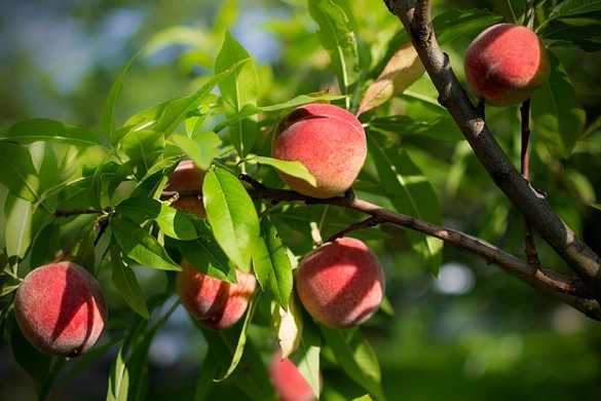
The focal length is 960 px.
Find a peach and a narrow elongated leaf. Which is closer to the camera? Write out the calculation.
Peach: at (321, 148), depth ≈ 62.1 cm
Narrow elongated leaf: at (409, 195), depth ≈ 75.8 cm
Depths: 62.1 < 75.8
Closer: peach
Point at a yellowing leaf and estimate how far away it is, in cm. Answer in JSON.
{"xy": [392, 78], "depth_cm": 70.1}
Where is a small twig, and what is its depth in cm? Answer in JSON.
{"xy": [526, 175], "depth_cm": 65.4}
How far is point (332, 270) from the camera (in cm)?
67.8
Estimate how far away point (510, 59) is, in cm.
63.6
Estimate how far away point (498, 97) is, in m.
0.651
